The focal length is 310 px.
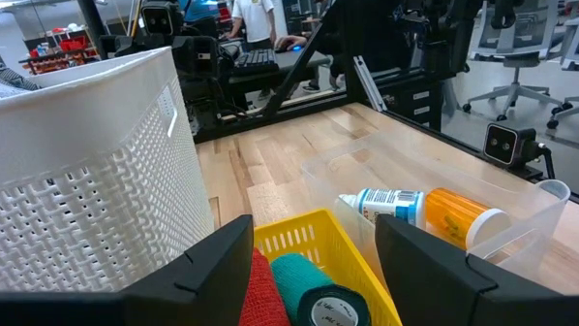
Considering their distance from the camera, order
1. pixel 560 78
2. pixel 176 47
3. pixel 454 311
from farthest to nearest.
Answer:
1. pixel 560 78
2. pixel 176 47
3. pixel 454 311

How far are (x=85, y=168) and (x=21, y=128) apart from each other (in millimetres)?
21

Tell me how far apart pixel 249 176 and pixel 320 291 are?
34.6 centimetres

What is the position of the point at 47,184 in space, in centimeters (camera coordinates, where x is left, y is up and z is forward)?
(8.2, -0.7, 10.4)

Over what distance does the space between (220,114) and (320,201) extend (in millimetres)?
417

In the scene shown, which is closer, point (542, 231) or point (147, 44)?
point (542, 231)

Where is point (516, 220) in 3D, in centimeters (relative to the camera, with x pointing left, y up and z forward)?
(-23.5, -6.0, 32.1)

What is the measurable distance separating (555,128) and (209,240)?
3.207 m

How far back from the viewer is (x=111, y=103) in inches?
4.61

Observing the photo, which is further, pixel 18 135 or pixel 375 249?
pixel 375 249

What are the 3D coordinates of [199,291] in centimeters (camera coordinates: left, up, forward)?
(1.7, -2.4, 5.8)

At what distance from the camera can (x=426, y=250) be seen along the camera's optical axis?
7.5cm

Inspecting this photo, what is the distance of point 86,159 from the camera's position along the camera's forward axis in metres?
0.108

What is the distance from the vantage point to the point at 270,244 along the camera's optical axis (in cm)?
30.2

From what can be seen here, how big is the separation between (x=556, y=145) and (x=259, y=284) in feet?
9.225

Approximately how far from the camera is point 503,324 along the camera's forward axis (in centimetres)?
5.1

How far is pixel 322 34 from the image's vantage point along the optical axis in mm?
738

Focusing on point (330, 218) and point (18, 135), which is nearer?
point (18, 135)

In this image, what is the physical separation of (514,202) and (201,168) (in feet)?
1.649

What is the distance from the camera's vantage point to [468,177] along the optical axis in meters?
0.420

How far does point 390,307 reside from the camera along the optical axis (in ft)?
0.630

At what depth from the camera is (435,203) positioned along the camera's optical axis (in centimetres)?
32.7

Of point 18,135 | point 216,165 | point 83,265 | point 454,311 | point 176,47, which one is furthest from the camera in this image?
point 216,165
